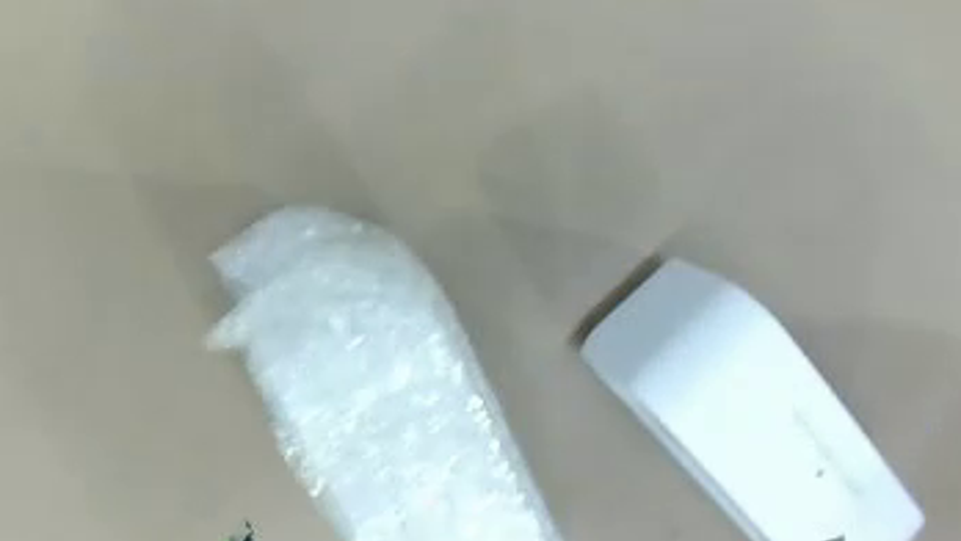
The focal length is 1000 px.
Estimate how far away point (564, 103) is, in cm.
33.7
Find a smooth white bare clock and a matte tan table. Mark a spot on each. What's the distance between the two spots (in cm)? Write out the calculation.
Smooth white bare clock: at (749, 415), depth ≈ 30.1 cm
Matte tan table: at (15, 150), depth ≈ 29.4 cm
Gap across the image ≈ 24.7 cm
Depth gap = 30.1 - 29.4 = 0.7 cm
Total distance = √(gap across the image² + depth gap²) = √(24.7² + 0.7²) = 24.7 cm
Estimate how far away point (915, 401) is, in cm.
40.8
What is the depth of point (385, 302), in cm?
25.6
